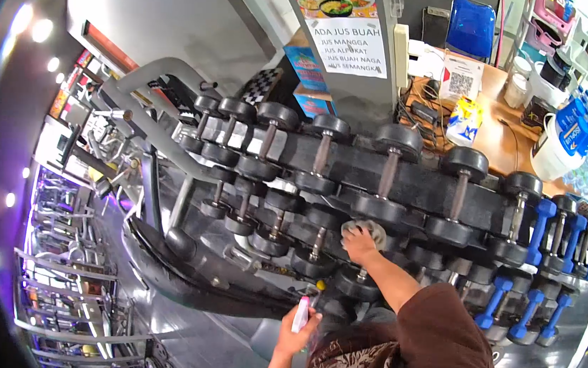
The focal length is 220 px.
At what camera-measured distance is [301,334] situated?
0.388 meters

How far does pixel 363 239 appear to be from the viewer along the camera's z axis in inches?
25.00

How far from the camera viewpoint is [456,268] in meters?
0.519

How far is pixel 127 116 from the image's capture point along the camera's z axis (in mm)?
650

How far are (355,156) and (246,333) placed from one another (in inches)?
65.21

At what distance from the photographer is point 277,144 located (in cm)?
79.2

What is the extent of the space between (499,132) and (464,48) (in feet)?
3.746

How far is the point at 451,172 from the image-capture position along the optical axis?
50.6 cm

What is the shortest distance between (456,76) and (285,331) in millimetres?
932

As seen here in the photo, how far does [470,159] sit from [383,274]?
363mm

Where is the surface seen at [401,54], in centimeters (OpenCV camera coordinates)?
(32.6, -41.0, 53.8)

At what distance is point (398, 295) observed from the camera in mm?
361

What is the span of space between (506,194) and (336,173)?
0.571 meters

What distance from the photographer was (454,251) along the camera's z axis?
540 millimetres

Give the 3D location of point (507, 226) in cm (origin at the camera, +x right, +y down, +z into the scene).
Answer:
(59.5, 12.4, 38.2)

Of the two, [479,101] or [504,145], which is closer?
[504,145]

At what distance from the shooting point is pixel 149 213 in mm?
1807

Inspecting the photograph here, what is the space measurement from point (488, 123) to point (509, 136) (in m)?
0.110

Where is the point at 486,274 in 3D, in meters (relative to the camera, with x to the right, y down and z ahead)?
(0.653, 0.323, 0.481)
